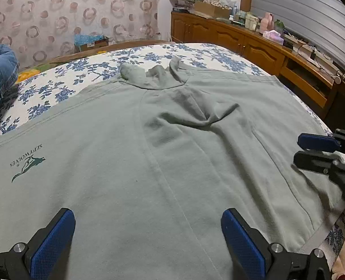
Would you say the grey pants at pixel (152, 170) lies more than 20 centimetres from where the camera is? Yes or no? no
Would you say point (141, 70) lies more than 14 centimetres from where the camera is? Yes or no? yes
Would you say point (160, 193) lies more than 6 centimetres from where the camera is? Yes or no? yes
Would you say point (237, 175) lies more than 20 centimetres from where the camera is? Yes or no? no
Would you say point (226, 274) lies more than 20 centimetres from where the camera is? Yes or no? no
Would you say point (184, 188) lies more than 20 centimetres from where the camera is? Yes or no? no
